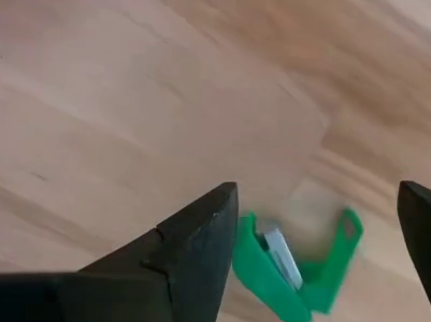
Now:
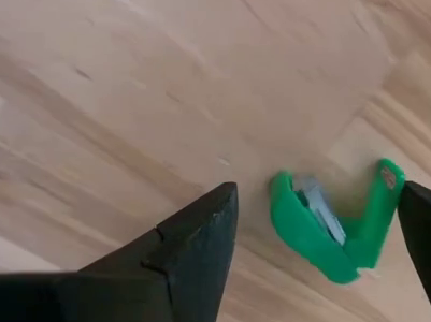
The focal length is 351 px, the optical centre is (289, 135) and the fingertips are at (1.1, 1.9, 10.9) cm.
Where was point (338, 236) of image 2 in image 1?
[295, 280]
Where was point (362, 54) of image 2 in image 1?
[296, 119]
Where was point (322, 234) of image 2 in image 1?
[280, 277]
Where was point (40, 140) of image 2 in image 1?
[12, 241]
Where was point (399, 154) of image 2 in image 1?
[351, 204]
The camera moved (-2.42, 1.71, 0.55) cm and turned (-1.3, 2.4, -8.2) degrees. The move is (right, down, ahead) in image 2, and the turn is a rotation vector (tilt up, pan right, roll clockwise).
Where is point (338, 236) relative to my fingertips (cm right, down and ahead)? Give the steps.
In image 1: (295, 280)
Lens distortion: small
Corrected for the turn = (295, 280) rotated by (1.3, -2.4, 8.2) degrees = (260, 269)
Disparity in x = 260 - 338 = -78 px
Pixels from centre = 260 - 289 = -29 px
Depth = (focal length · move right - pixels from centre · move ahead) / disparity = (351 · (-2.42) - (-29) · 0.55) / (-78) = (-849.42 - (-15.95)) / (-78) = -833.47 / (-78) = 10.7 cm
Right of the camera = (x - centre x) · depth / focal length = (338 - 289) · 10.7 / 351 = 1.5 cm
Down from the camera = (y - centre y) · depth / focal length = (236 - 135) · 10.7 / 351 = 3.1 cm
From the fingertips = (right, down, depth) - fingertips = (1.5, 3.1, 10.7) - (1.1, 1.9, 10.9) = (0.4, 1.2, -0.2) cm
Between the fingers? maybe
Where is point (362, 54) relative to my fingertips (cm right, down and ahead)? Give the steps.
In image 1: (296, 119)
Lens distortion: small
Corrected for the turn = (296, 119) rotated by (1.3, -2.4, 8.2) degrees = (284, 111)
Disparity in x = 284 - 362 = -78 px
Pixels from centre = 284 - 289 = -5 px
Depth = (focal length · move right - pixels from centre · move ahead) / disparity = (351 · (-2.42) - (-5) · 0.55) / (-78) = (-849.42 - (-2.75)) / (-78) = -846.67 / (-78) = 10.9 cm
Right of the camera = (x - centre x) · depth / focal length = (362 - 289) · 10.9 / 351 = 2.3 cm
Down from the camera = (y - centre y) · depth / focal length = (54 - 135) · 10.9 / 351 = -2.5 cm
From the fingertips = (right, down, depth) - fingertips = (2.3, -2.5, 10.9) - (1.1, 1.9, 10.9) = (1.2, -4.4, 0.0) cm
Between the fingers? no
